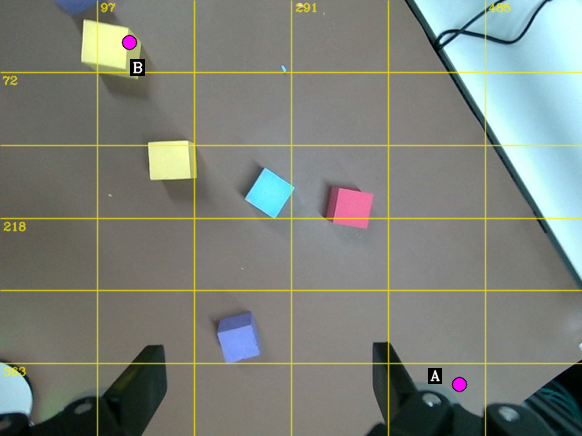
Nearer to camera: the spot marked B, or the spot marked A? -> the spot marked B
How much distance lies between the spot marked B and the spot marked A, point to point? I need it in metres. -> approx. 0.864 m
